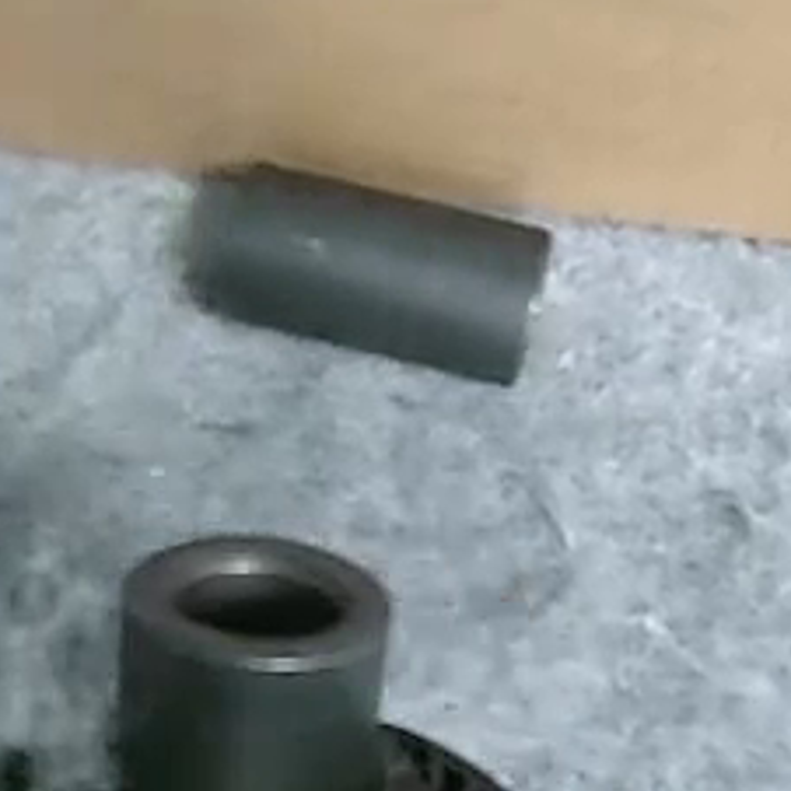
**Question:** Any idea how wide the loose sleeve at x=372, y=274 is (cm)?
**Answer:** 1.7 centimeters

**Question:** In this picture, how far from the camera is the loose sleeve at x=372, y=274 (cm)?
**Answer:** 16.6 centimeters

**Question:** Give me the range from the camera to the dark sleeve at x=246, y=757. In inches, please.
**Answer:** 4.1 inches

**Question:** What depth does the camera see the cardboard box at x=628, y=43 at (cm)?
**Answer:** 15.3 centimeters

